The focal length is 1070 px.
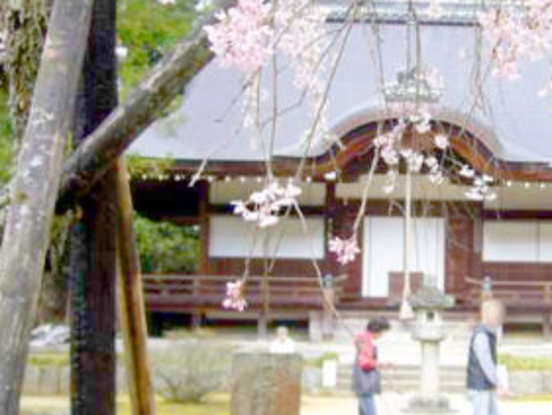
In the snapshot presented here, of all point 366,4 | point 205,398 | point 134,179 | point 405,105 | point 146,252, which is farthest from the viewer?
point 146,252

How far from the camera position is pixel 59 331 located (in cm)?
1699

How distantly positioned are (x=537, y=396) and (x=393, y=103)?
11967 millimetres

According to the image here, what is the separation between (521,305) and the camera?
58.5ft

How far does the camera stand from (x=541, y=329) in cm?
1894

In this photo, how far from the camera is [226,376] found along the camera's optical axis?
43.5 ft

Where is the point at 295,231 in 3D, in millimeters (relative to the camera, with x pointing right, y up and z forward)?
(359, -410, 18917)

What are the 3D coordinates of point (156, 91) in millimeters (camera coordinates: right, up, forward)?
(-235, 232, 2198)

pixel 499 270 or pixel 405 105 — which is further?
pixel 499 270

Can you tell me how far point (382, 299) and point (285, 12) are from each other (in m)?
15.4

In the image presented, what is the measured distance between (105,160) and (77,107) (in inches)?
14.5

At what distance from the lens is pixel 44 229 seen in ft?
6.64

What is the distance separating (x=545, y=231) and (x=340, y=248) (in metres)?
15.3

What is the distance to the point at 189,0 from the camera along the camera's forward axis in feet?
49.6

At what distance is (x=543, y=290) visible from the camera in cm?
1824

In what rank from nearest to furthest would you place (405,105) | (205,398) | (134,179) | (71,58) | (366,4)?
1. (71,58)
2. (366,4)
3. (405,105)
4. (205,398)
5. (134,179)

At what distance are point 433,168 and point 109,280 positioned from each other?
85.3 inches

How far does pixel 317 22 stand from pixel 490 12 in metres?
1.46

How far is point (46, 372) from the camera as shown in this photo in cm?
1490

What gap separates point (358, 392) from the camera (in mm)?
8296

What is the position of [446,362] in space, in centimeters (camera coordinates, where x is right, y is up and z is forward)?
(253, -231, 1582)

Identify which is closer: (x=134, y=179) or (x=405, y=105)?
(x=405, y=105)
